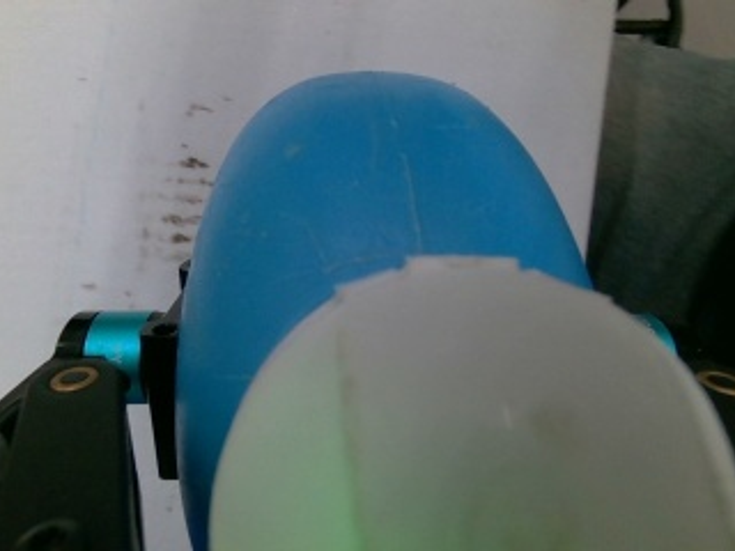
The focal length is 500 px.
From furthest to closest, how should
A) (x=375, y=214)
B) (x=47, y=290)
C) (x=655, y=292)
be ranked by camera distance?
(x=655, y=292) > (x=47, y=290) > (x=375, y=214)

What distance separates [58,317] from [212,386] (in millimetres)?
253

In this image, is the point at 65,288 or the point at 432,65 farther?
the point at 432,65

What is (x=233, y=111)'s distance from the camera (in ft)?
0.96

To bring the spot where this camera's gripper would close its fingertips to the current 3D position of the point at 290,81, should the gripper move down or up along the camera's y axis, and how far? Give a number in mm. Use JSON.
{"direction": "up", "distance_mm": 124}

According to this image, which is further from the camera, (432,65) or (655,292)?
(655,292)

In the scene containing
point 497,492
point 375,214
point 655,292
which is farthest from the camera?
point 655,292

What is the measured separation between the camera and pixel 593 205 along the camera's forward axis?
409 millimetres

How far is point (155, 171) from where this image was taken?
286 millimetres

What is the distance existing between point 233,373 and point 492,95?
0.909ft

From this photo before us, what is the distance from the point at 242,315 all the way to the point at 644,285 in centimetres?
38.3

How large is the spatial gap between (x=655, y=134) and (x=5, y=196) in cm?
44.8

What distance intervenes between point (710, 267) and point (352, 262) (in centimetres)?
37.2

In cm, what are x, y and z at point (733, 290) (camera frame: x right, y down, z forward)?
(24.3, 1.0, 35.4)

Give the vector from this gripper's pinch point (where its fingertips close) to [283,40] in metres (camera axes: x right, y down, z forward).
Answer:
(-0.050, -0.149, 0.182)

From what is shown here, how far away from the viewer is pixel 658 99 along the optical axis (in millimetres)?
393

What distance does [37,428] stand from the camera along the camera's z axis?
0.07 meters

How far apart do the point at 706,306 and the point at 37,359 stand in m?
0.43

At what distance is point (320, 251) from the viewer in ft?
0.27

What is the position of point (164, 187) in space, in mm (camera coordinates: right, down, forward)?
(-121, -53, 286)

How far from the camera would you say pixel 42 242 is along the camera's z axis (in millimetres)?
279

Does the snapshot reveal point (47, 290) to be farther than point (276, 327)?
Yes

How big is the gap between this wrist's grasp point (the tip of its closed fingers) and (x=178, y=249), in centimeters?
20.6

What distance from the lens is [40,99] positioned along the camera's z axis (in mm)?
281

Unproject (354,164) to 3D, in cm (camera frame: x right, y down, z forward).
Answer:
(-0.3, -2.1, 9.3)

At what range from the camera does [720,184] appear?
0.38 meters

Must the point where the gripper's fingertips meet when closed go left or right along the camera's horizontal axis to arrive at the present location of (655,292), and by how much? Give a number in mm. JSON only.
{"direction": "right", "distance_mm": 211}
